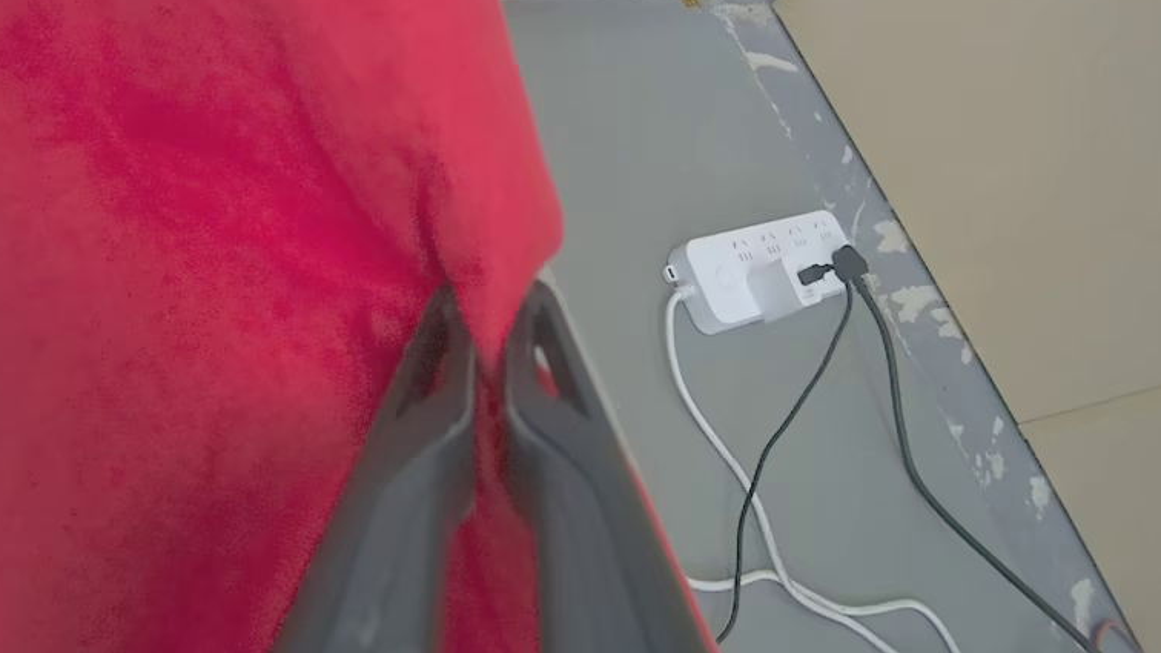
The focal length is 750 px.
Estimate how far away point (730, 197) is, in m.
0.693
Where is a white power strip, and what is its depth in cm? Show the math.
Position in the image: (740, 265)
Edge pixels: (747, 228), (770, 319)
Span in the image = sqrt((770 - 747)^2 + (319 - 228)^2) = 94 px
Real span ≈ 8.1 cm
Distance = focal length * real span / span in the image = 750 * 8.1 / 94 = 64.6 cm
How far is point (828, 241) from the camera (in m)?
0.706
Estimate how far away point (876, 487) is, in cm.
63.2
